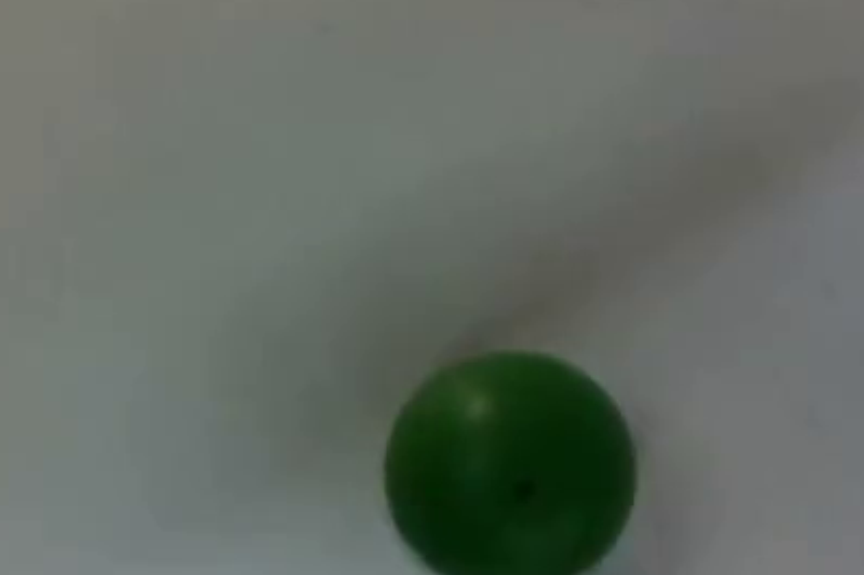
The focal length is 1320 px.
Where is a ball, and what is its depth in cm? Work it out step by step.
Location: (511, 474)
Endpoints: (385, 471), (634, 471)
Size in the image = 634 - 385 = 249 px
Real size ~ 4.2 cm
Distance = focal length * real size / size in the image = 1320 * 4.2 / 249 = 22.3 cm
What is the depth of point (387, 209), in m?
0.260
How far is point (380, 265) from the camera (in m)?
0.259
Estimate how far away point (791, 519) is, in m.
0.258
